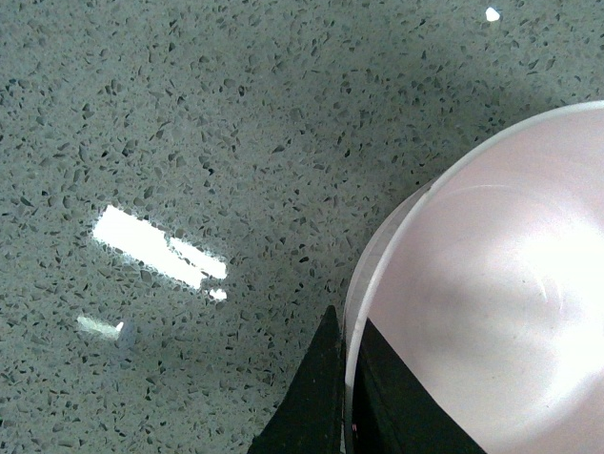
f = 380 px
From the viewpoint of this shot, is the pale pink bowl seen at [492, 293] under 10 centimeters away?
No.
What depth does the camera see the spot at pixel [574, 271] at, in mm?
Approximately 127 millimeters.
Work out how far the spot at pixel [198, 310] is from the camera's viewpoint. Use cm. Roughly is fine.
Approximately 12 centimeters.
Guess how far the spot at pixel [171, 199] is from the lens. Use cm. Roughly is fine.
Approximately 12 centimeters.
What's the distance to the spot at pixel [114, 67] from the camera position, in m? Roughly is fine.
Approximately 0.11 meters.
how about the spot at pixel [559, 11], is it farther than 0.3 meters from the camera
No.
